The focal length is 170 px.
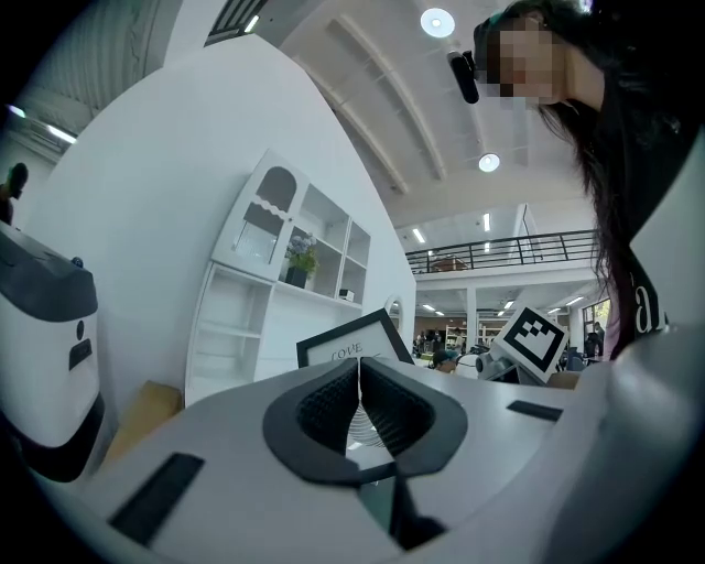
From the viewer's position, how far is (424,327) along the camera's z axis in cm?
675.1

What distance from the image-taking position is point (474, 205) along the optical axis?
4514 millimetres

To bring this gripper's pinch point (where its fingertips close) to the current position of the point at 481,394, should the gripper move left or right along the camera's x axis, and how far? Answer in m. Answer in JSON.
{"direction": "right", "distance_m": 0.048}

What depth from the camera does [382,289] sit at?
2.004 metres

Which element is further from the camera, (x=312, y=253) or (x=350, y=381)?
(x=312, y=253)

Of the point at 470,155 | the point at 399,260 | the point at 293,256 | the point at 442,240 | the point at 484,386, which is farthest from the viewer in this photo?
the point at 442,240

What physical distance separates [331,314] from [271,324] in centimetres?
49.4

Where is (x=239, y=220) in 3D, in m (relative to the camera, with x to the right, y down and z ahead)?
(-0.493, -0.254, 0.607)

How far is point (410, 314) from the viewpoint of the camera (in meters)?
2.633

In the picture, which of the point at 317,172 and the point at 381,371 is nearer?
the point at 381,371

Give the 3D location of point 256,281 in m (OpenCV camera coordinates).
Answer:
(-0.457, 0.006, 0.705)

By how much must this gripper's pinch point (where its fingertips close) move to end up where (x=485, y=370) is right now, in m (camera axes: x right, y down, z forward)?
(0.134, 0.045, 0.031)

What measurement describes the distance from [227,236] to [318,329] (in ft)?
2.896

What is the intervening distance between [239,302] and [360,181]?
1800mm

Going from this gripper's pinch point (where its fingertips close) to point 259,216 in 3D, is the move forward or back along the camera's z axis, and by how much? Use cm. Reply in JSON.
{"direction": "forward", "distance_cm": 57.0}

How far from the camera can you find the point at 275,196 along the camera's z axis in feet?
2.436

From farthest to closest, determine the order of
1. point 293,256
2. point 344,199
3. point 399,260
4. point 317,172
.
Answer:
1. point 399,260
2. point 344,199
3. point 317,172
4. point 293,256

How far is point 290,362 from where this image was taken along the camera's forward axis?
100.0cm

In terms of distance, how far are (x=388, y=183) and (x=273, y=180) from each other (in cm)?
576.5

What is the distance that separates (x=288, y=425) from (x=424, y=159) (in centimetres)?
631.2

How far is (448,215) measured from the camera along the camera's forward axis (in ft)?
16.211

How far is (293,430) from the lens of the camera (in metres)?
0.043

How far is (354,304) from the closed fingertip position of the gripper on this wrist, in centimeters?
106.6

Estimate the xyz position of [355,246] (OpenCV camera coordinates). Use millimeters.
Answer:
(3, -297, 1434)

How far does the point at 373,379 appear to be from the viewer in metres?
0.092

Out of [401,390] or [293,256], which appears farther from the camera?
[293,256]

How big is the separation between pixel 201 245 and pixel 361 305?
106.7cm
